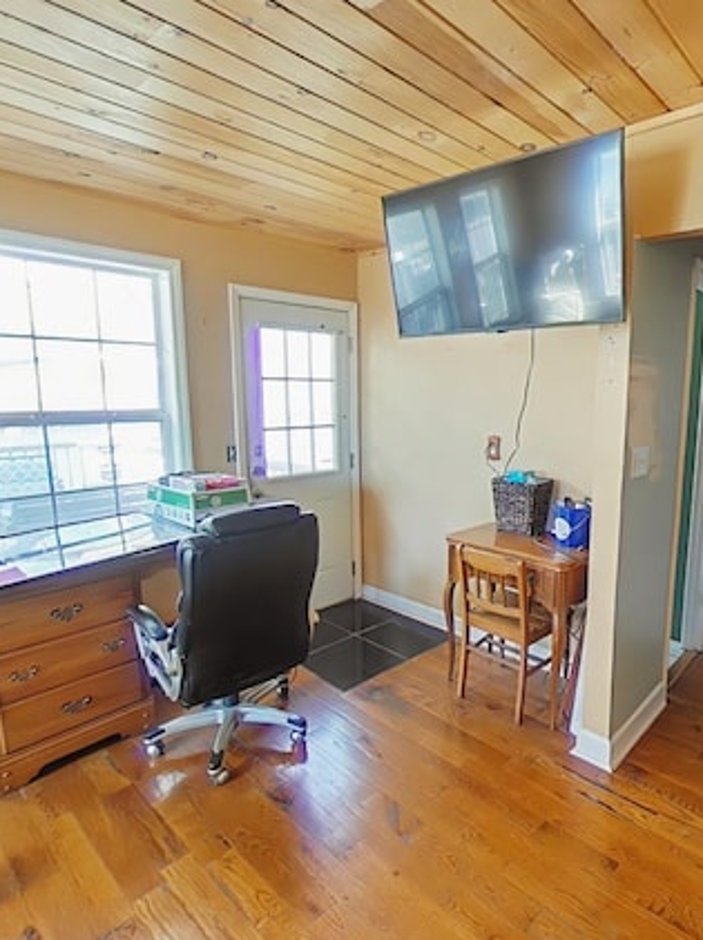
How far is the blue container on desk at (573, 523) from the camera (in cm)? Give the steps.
Opposite edges: (570, 498), (570, 549)
Actual size: about 23.0 cm
Size in pixels = 549 - 498 = 51 px
Focal length: about 580 px
Distance = focal length * actual size / size in pixels = 580 * 23.0 / 51 = 261.6 cm
